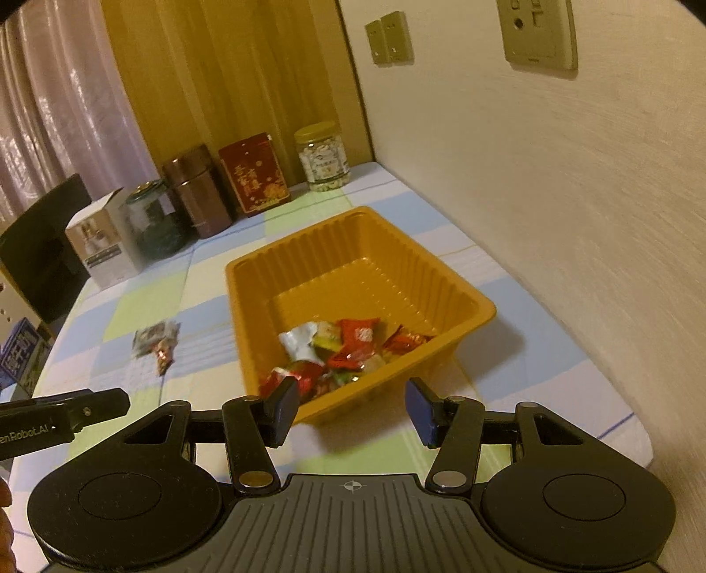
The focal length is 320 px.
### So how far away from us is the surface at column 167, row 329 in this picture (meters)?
0.434m or so.

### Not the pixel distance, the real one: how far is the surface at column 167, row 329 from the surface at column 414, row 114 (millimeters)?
Looks like 511mm.

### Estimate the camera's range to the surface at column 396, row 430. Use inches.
Around 10.6in.

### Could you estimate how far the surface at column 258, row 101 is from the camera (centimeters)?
60.9cm from the camera.

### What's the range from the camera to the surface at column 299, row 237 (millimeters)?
Somewhere near 430mm.

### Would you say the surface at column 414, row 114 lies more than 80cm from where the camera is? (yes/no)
no

